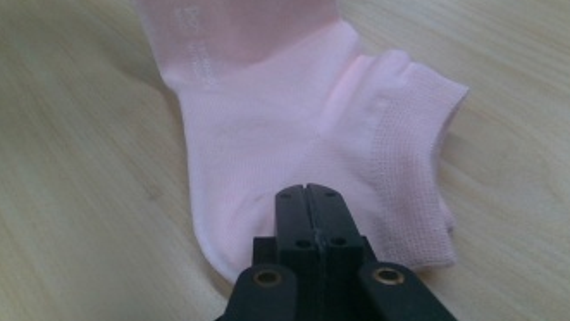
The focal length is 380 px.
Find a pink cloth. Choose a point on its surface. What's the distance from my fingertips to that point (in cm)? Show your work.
Where the fingertips would meet: at (301, 216), depth ≈ 11.2 cm
Pink cloth: at (309, 113), depth ≈ 12.3 cm
Ahead = object depth − fingertip depth = 12.3 − 11.2 = 1.1 cm
Right of the fingertips ≈ 0.3 cm
Down from the fingertips ≈ -3.3 cm
Straight-line distance = √(ahead² + right² + down²) = √(1.1² + 0.3² + (-3.3)²) = 3.5 cm
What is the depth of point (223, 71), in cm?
14.6
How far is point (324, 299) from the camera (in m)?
0.073
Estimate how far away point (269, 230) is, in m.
0.095
